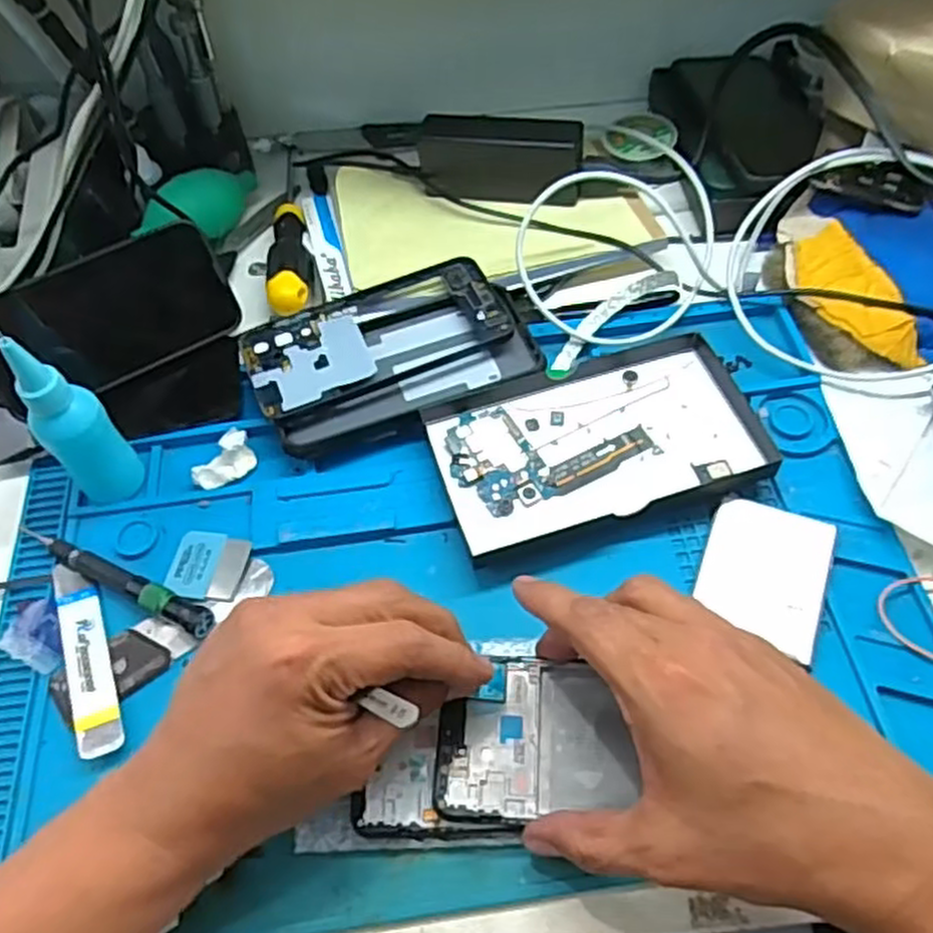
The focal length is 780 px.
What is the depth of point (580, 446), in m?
0.436
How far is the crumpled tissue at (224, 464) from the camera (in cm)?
45.4
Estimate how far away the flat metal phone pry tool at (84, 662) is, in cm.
39.7
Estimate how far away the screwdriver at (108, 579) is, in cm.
41.8
